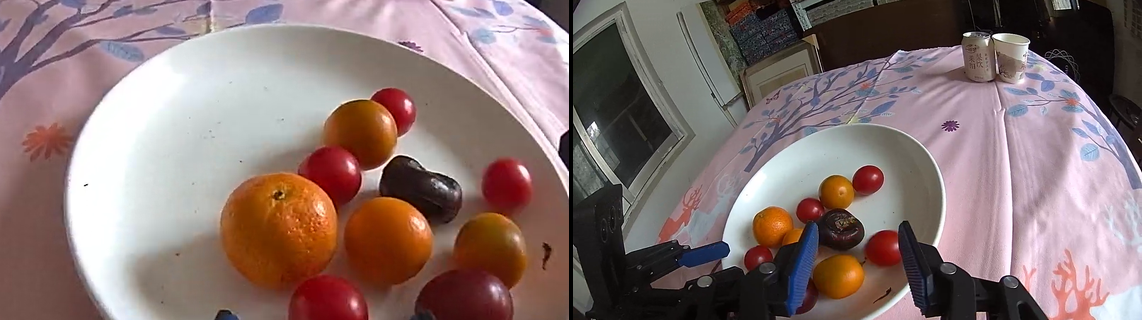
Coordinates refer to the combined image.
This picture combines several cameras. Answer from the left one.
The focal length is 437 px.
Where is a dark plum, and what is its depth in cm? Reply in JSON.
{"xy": [466, 312], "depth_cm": 15.3}
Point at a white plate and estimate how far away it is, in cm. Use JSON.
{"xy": [160, 146], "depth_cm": 21.7}
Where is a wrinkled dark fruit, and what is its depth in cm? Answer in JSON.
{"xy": [419, 188], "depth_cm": 19.8}
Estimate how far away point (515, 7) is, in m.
0.497
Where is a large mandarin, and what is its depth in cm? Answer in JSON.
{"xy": [278, 229], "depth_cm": 15.8}
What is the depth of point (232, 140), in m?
0.237
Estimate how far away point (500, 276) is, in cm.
17.8
